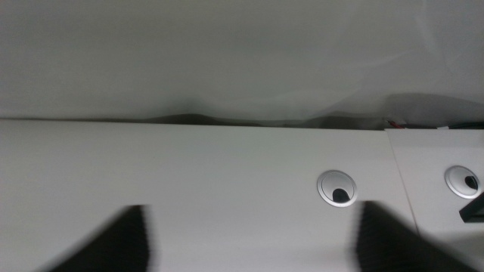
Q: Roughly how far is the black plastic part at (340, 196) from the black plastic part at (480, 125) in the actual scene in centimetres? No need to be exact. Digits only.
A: 37
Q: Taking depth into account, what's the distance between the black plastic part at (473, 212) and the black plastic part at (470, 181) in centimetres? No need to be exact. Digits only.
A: 19
